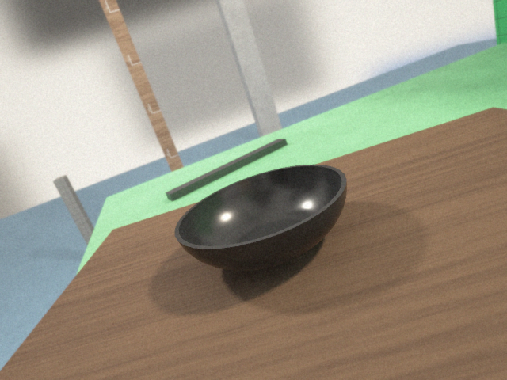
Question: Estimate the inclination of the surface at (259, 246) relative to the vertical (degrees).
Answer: 12 degrees.

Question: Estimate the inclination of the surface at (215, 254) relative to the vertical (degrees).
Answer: 12 degrees.

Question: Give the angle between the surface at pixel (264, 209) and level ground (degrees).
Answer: 40 degrees.

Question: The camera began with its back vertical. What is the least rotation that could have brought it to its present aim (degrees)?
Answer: 18 degrees.

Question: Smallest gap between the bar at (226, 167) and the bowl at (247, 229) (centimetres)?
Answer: 16.4 cm.

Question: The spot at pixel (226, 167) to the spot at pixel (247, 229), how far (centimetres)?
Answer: 20.6 cm.

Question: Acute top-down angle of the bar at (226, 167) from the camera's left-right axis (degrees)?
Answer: 33 degrees.

